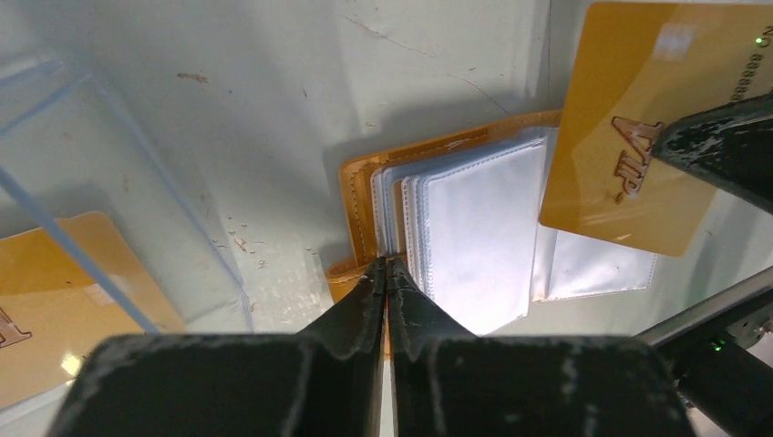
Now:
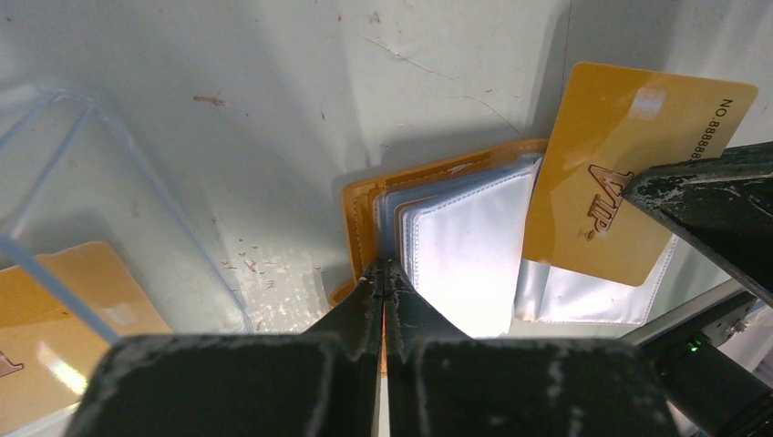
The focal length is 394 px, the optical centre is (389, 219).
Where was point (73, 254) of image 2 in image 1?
[74, 225]
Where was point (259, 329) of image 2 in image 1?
[252, 312]
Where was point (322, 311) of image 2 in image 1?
[315, 296]
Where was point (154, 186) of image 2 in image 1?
[147, 160]
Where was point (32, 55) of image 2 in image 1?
[32, 35]
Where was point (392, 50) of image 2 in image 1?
[370, 28]
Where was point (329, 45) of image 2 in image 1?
[307, 23]
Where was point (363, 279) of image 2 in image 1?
on the gripper
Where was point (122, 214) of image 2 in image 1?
[118, 187]
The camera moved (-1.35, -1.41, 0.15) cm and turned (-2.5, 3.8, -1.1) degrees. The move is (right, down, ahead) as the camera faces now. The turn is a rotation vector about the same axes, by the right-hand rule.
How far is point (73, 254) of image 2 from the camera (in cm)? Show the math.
Same point in image 1: (74, 225)
Lens distortion: small
With the camera's turn undone = (74, 225) rotated by (2.5, -3.8, 1.1) degrees = (29, 201)
Parallax in y = 201 − 254 = -53 px
Pixels from centre = 201 − 219 = -18 px
Depth = (focal length × move down − pixels from centre × move ahead) ÷ parallax = (394 × (-1.41) − (-18) × 0.15) ÷ (-53) = (-555.54 − (-2.7)) ÷ (-53) = -552.84 ÷ (-53) = 10.4 cm
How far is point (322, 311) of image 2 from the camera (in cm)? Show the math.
Same point in image 1: (315, 296)
Lens distortion: small
With the camera's turn undone = (315, 296) rotated by (2.5, -3.8, 1.1) degrees = (287, 278)
Parallax in x = 287 − 322 = -35 px
Pixels from centre = 287 − 389 = -102 px
Depth = (focal length × move right − pixels from centre × move ahead) ÷ parallax = (394 × (-1.35) − (-102) × 0.15) ÷ (-35) = (-531.9 − (-15.3)) ÷ (-35) = -516.6 ÷ (-35) = 14.8 cm
